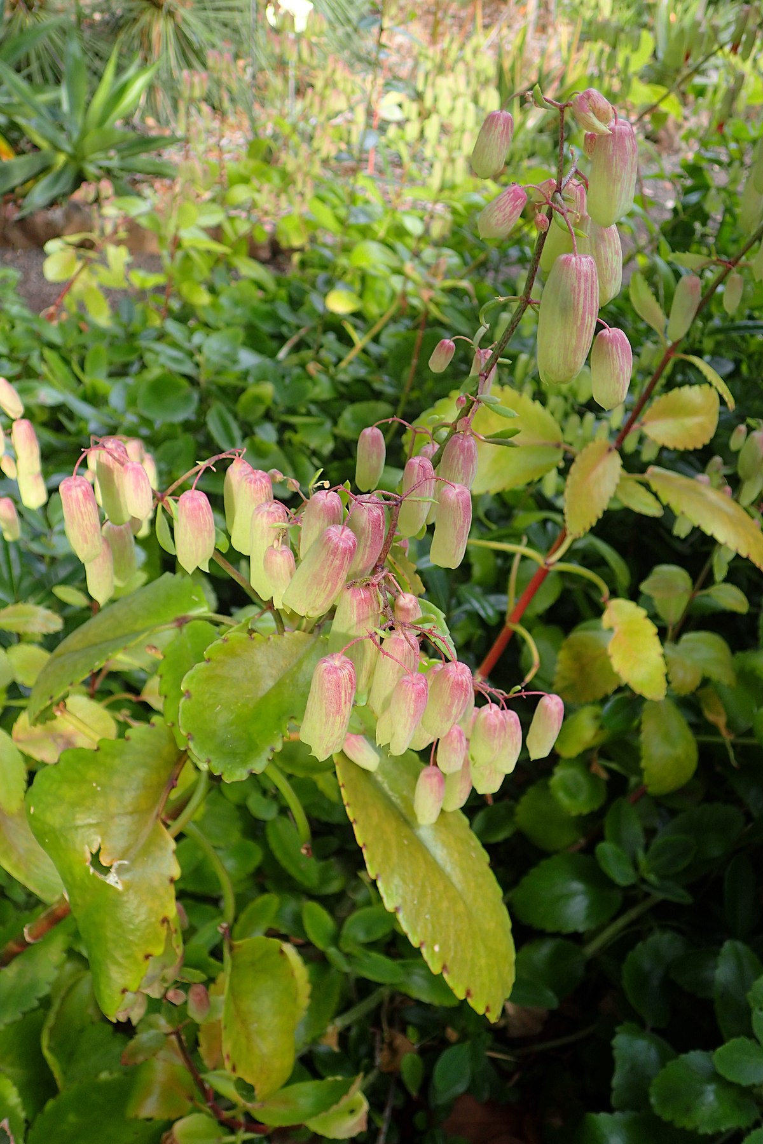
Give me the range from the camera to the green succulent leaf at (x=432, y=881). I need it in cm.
35.5 cm

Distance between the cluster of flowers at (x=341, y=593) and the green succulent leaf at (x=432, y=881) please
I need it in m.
0.098 m

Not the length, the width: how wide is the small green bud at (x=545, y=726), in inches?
0.3 in

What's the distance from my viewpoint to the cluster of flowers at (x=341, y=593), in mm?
315 mm

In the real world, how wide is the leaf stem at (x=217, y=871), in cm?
0.4 cm

